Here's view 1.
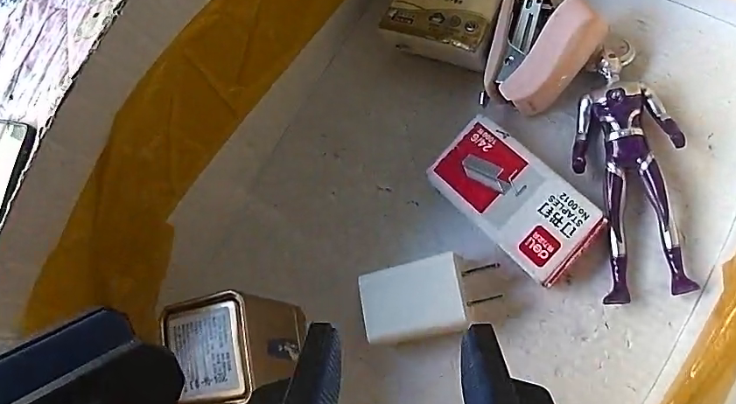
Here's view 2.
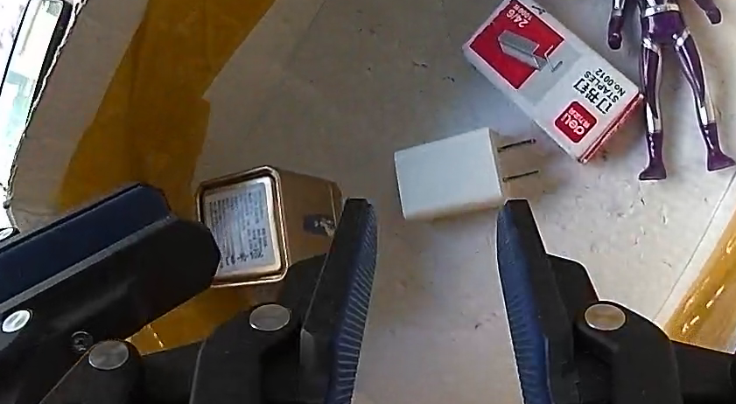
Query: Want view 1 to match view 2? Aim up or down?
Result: down
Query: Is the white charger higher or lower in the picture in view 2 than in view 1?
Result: higher
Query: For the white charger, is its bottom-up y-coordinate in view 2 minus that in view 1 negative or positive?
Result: positive
